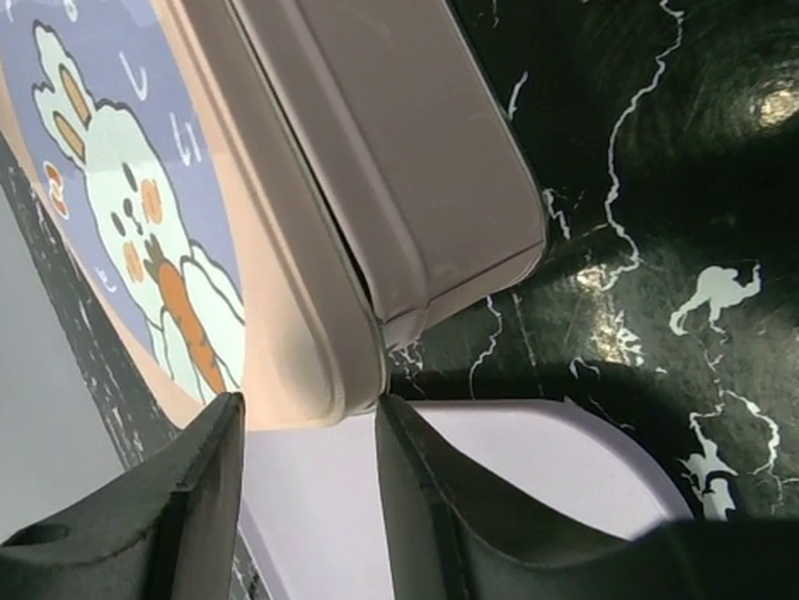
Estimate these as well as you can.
| the cartoon rabbit L-R distance from jaws | 3.7 centimetres to the left |
| the lid located at 114,62 lateral side relative to the gripper | left |
| remaining end effector advance to the cartoon rabbit | 5.2 centimetres |
